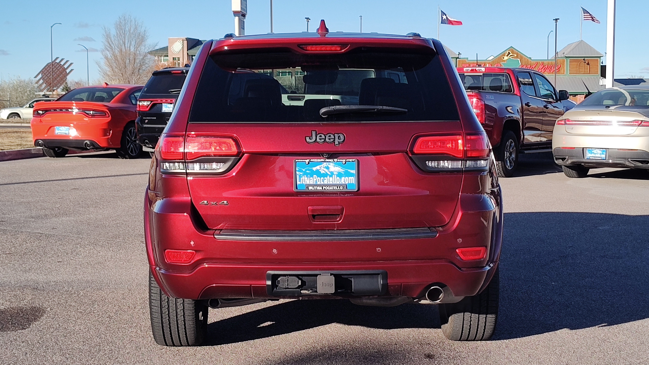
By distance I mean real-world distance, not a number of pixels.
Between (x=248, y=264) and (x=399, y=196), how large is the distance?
78 cm

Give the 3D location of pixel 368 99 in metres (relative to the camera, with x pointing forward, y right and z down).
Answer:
(3.43, 0.22, -0.41)

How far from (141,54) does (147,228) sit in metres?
58.5

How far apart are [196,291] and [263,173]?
2.17 ft

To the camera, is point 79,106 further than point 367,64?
Yes

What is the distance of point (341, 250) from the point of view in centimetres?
324

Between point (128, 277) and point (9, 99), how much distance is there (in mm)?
54510

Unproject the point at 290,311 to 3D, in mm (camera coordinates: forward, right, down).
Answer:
(4617, -227, 852)

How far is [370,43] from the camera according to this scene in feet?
11.5

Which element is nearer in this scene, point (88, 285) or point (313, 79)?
point (313, 79)

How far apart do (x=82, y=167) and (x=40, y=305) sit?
938 centimetres

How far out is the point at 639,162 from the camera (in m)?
10.9

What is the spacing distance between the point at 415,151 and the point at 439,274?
598 millimetres

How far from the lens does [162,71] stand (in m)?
14.1

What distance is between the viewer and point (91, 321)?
4387 millimetres

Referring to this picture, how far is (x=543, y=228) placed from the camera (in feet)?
24.3

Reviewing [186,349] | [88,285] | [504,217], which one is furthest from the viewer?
[504,217]

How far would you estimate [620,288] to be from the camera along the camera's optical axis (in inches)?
201

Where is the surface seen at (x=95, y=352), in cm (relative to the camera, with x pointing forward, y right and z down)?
(386, -126, 94)

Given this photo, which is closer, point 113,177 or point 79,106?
point 113,177

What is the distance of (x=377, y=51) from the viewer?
11.6ft

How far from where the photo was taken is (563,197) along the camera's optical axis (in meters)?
9.74

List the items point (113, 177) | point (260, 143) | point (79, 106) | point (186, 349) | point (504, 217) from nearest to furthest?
point (260, 143) < point (186, 349) < point (504, 217) < point (113, 177) < point (79, 106)
